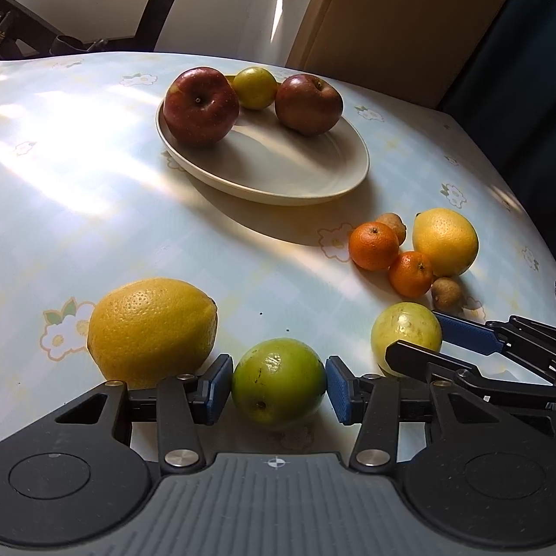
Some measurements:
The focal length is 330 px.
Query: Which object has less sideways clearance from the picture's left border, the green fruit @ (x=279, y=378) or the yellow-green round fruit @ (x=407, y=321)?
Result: The green fruit
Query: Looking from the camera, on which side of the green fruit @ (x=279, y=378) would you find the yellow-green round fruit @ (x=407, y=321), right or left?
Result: Right
